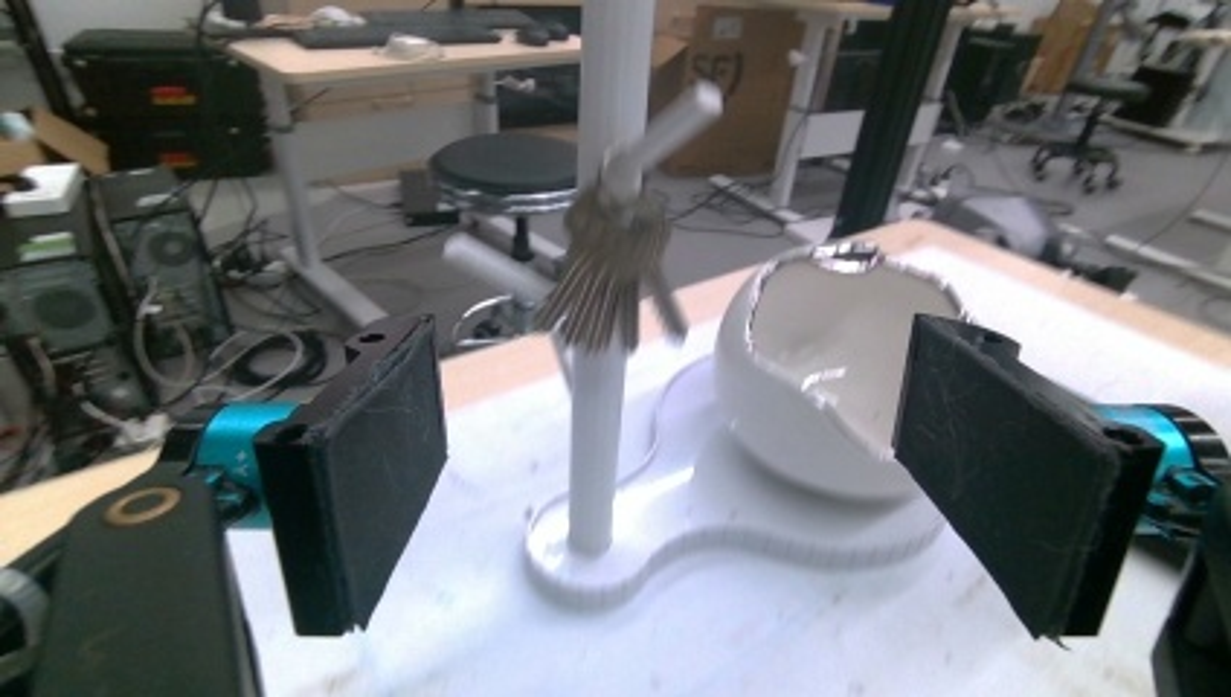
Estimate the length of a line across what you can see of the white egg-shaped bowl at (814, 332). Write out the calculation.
True span ≈ 12.3 cm
Edge pixels: (800, 484), (860, 244)
Apparent span = √((860 - 800)² + (484 - 244)²) = 247 px
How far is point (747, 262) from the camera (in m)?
2.011
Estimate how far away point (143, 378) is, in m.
1.234
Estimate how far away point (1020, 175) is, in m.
2.925
